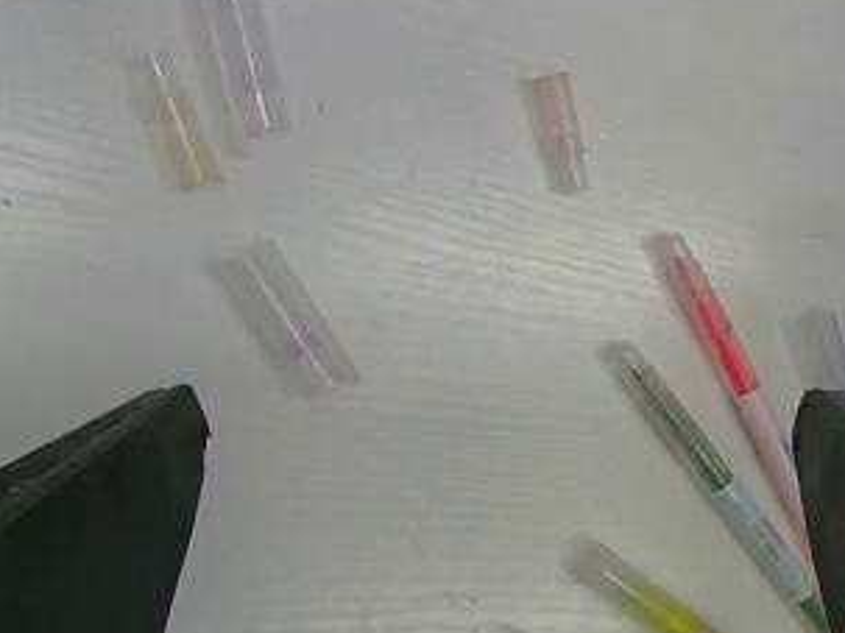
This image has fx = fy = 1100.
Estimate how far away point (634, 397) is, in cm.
31.5
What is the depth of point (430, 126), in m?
0.288
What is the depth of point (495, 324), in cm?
29.7
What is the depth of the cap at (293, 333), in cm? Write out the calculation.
Physical span ≈ 4.0 cm
Opposite edges: (240, 251), (328, 387)
Span in the image = √((328 - 240)² + (387 - 251)²) = 162 px
Distance from the camera = focal length × physical span / span in the image = 1100 × 4.0 / 162 = 27.2 cm
